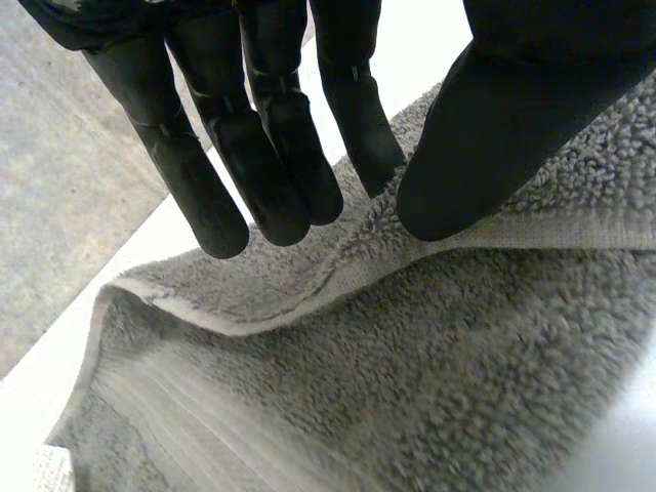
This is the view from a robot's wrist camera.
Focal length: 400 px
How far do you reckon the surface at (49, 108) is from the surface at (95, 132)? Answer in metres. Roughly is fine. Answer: I get 0.05 metres.
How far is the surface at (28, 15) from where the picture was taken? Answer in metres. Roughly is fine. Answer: Somewhere near 0.47 metres.
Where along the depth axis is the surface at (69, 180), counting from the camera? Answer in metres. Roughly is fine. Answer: About 0.49 metres from the camera.
